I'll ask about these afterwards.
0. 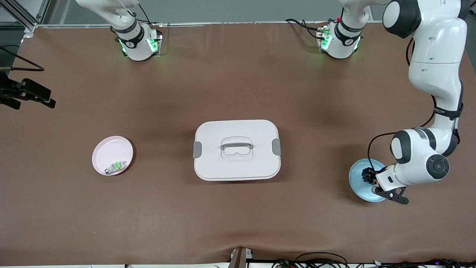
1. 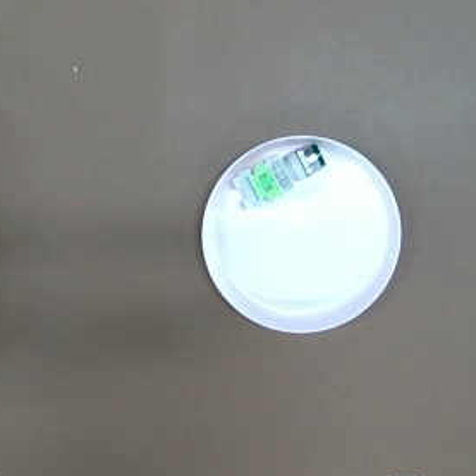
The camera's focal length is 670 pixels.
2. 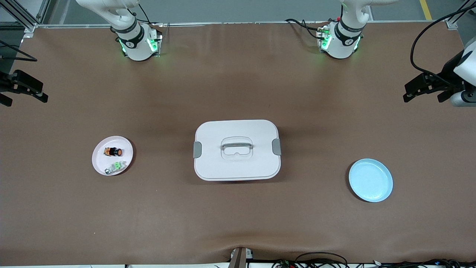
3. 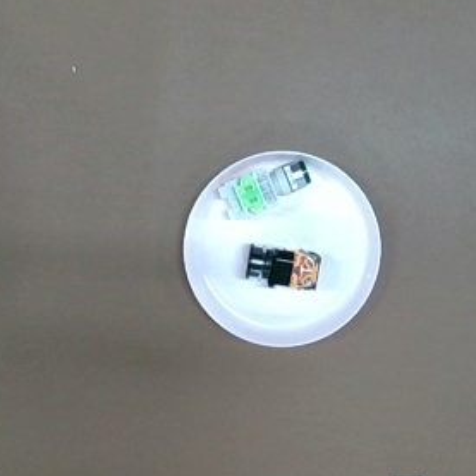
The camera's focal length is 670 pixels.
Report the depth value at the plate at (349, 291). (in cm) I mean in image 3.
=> Looks like 63.6 centimetres.
